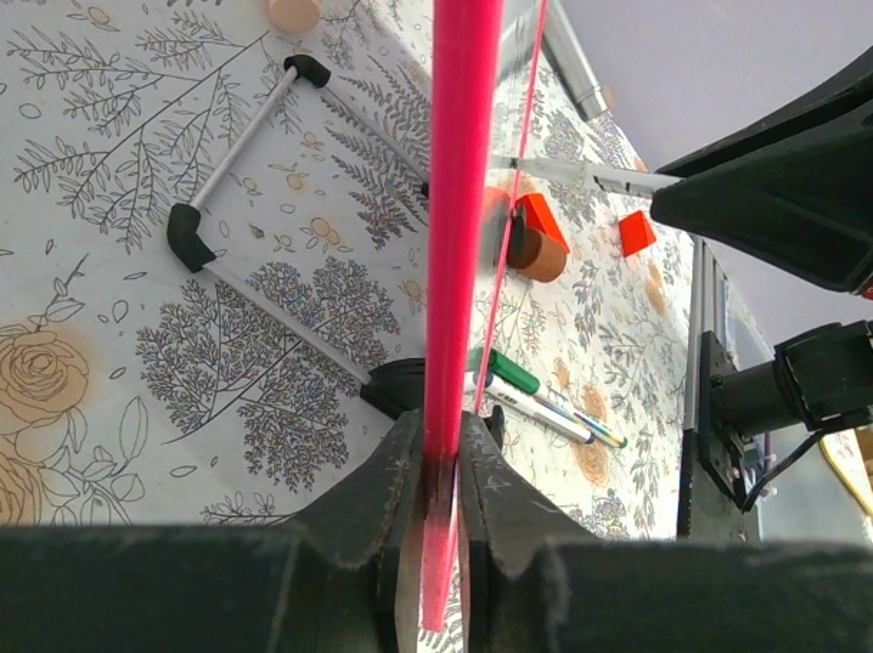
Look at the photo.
Query: How far ahead along the tool axis is the marker at [501, 390] from the TCP? [cm]
Result: 11.5 centimeters.
Query: If you want to line up with the marker at [501, 390], is it a left or a right move?
Result: Right.
